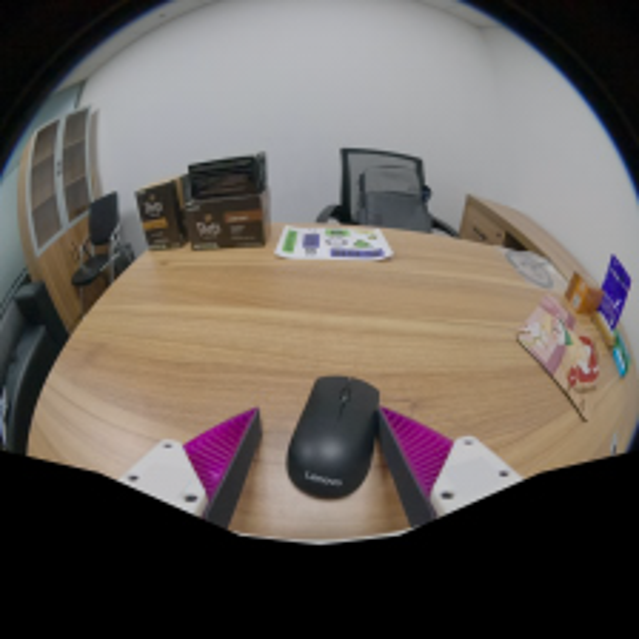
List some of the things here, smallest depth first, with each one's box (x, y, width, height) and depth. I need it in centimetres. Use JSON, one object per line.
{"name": "black computer mouse", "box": [288, 377, 91, 119], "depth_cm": 14.6}
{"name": "dark brown box", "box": [137, 177, 48, 74], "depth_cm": 37.0}
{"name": "dark brown box", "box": [185, 188, 86, 63], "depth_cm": 39.4}
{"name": "white paper sheet", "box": [274, 225, 120, 35], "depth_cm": 44.8}
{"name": "black chair", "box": [317, 148, 142, 89], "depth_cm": 95.4}

